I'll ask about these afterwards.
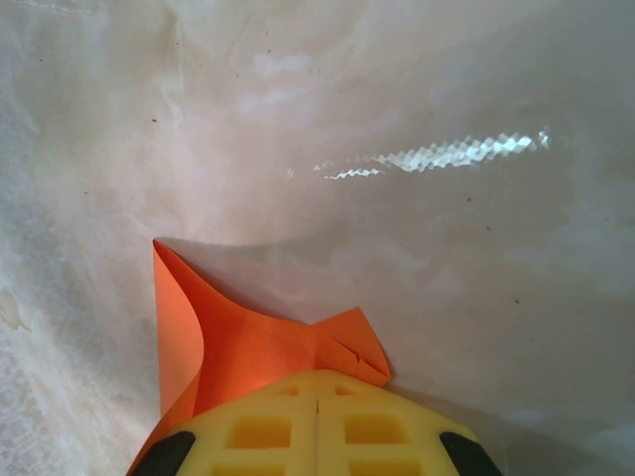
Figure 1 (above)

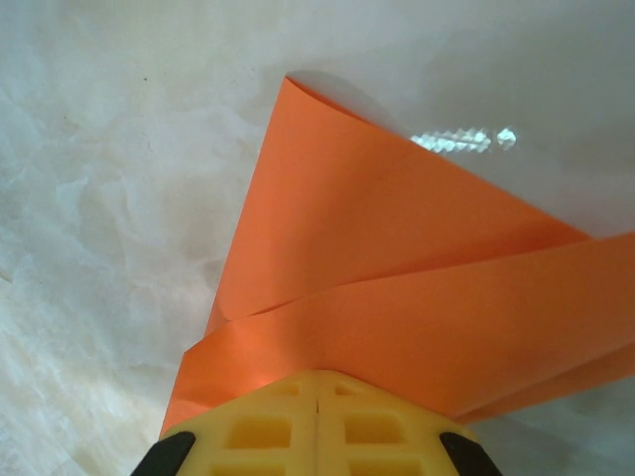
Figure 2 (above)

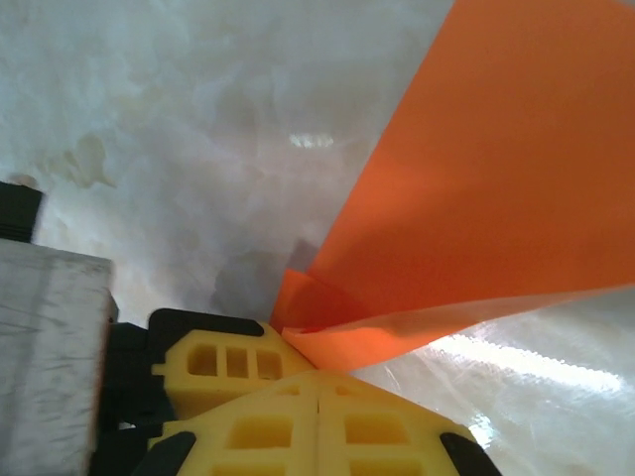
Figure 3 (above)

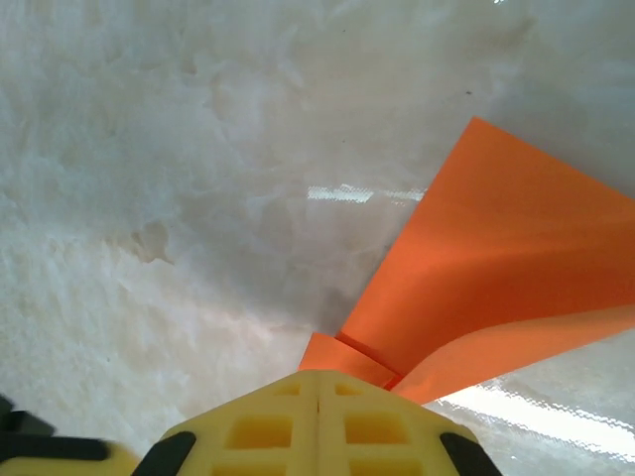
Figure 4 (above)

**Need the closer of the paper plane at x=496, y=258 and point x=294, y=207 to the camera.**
The paper plane at x=496, y=258

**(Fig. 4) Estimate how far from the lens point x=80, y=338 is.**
33.1cm

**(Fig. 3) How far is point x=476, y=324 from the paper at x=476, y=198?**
3.8cm

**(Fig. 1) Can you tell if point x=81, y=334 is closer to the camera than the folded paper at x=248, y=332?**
No

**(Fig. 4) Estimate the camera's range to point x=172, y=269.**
24.0cm

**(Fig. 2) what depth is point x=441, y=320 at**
7.0cm

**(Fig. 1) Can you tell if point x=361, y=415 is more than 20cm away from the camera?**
No

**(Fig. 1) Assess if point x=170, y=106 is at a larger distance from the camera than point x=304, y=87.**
Yes

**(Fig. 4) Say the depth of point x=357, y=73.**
15.3cm

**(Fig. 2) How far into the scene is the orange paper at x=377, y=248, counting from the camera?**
7.3cm

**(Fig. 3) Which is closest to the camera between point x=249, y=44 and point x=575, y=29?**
Point x=575, y=29

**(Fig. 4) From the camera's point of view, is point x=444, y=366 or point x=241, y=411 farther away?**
Point x=444, y=366

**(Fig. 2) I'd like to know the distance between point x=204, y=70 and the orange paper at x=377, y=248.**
5.3cm

